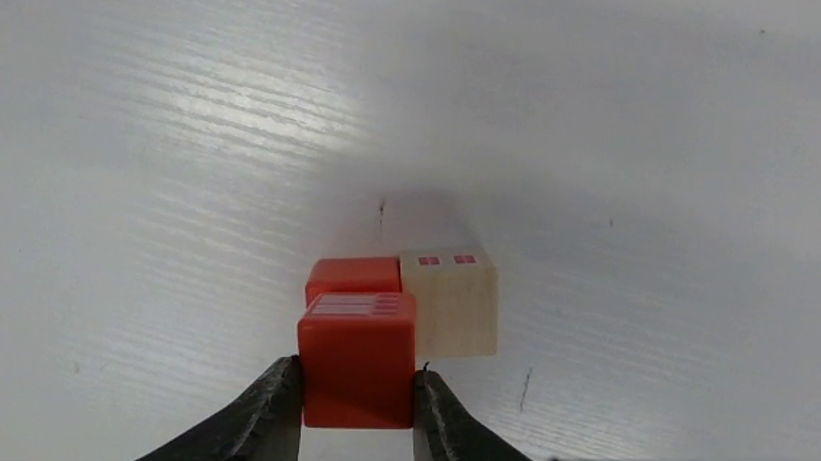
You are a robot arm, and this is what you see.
Q: How far should I advance the hand so its fingertips are level with the pale tan cube at (450,304) in mm?
A: 33 millimetres more.
Q: Gripper needs to go left or right to reach the pale tan cube at (450,304)?
A: The answer is right.
Q: Determine how far the end effector tips are from the red-orange cube at (357,360). [mm]
A: The red-orange cube at (357,360) is 7 millimetres away.
